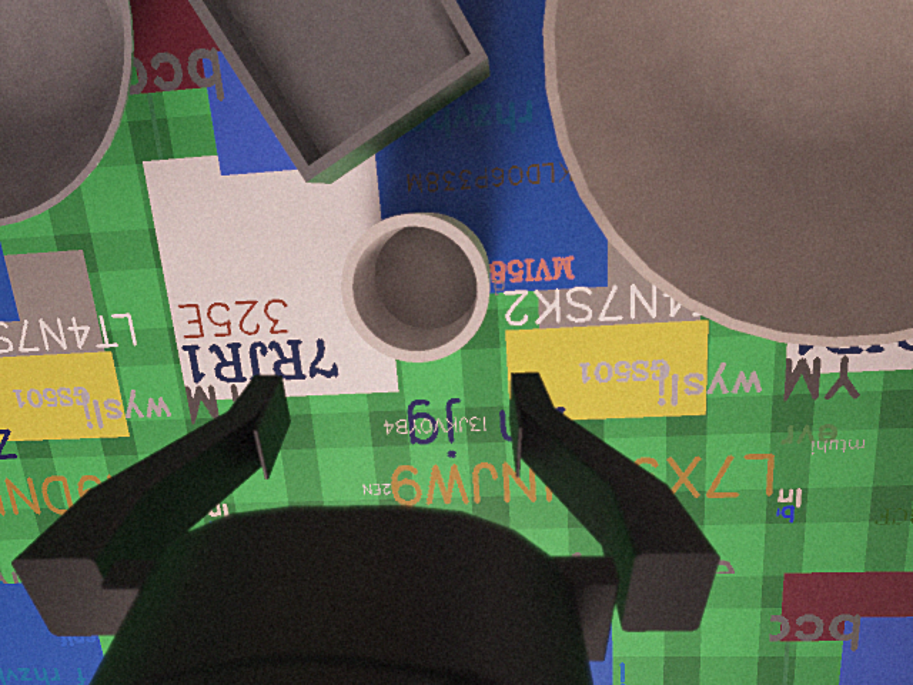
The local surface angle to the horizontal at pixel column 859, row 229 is 40°.
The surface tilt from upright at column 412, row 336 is 1°.
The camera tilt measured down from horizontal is 75°.
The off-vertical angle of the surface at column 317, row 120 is 90°.
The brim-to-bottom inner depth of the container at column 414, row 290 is 3.0 centimetres.
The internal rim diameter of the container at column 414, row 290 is 3.9 centimetres.
